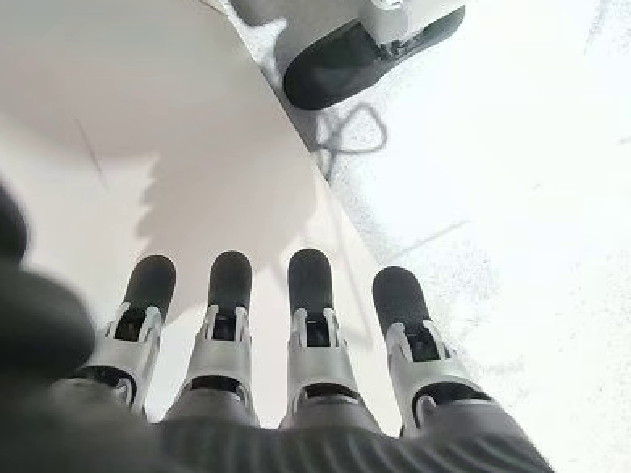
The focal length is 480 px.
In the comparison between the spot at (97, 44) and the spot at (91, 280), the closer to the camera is the spot at (91, 280).
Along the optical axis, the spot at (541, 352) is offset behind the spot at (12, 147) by 17.5 in.
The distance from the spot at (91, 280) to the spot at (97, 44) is 5.3 in.
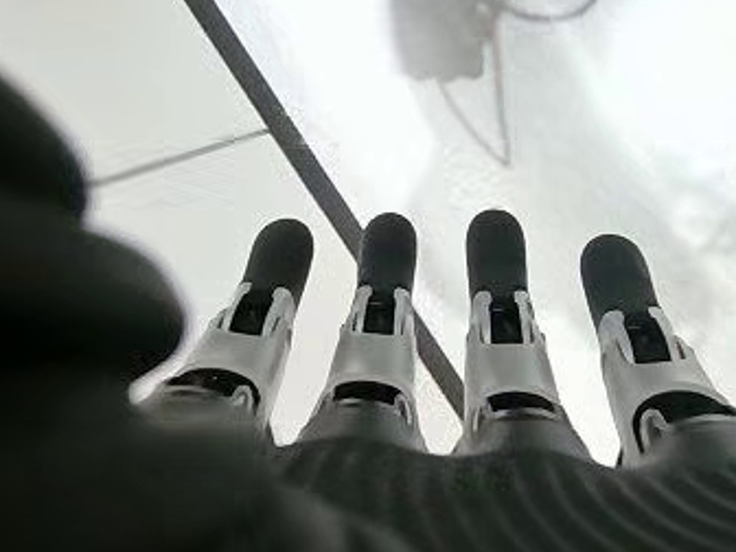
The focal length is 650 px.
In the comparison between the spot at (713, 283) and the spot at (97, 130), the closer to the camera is the spot at (97, 130).
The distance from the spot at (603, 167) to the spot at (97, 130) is 15.2 in.
